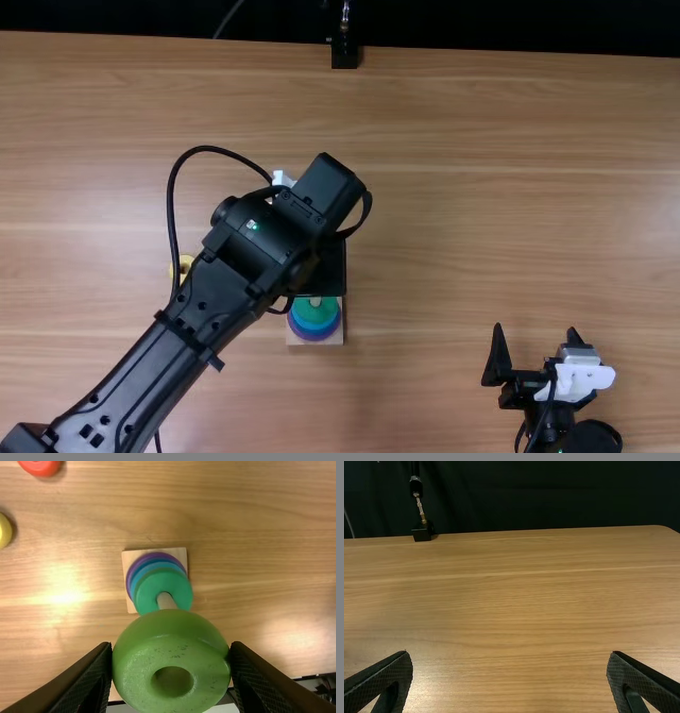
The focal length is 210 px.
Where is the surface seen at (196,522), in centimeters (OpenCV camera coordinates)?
(3.6, -8.7, 28.0)

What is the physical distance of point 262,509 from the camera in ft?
0.950

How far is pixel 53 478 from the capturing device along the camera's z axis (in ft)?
0.791

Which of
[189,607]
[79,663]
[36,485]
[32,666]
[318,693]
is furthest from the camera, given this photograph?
[318,693]

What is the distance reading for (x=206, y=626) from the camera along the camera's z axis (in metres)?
0.083

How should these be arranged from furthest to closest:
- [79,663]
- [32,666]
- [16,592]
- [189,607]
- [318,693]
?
1. [318,693]
2. [32,666]
3. [16,592]
4. [189,607]
5. [79,663]

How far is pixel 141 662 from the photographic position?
79mm

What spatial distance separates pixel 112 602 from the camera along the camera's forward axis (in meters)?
0.290

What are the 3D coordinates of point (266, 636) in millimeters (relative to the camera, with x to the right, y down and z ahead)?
(164, 86, 346)

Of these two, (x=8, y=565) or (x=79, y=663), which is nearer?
(x=79, y=663)

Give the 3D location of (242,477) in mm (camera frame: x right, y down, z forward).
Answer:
(98, -147, 274)

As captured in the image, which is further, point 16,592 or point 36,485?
point 16,592

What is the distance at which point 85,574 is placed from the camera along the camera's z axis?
275 mm

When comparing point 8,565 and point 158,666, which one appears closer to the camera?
point 158,666

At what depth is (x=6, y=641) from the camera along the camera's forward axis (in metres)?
0.281

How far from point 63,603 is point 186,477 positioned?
235mm

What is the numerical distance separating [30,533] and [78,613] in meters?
0.119

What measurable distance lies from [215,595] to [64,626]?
0.737 feet

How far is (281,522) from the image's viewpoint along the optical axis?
0.299 metres

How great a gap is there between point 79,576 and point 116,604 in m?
0.063

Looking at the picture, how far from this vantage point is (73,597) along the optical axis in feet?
0.918

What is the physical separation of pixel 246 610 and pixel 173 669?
0.264 meters

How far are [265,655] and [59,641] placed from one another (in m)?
0.335
